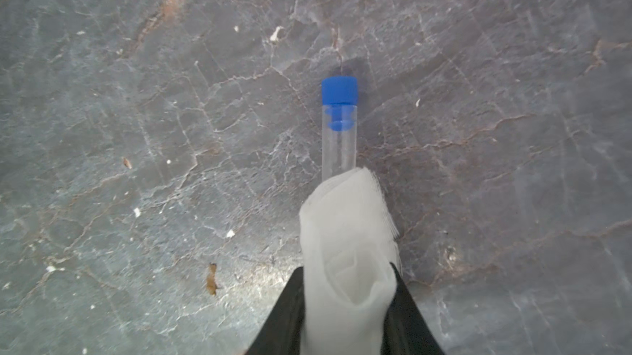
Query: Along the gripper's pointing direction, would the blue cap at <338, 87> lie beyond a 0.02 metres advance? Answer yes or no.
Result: Yes
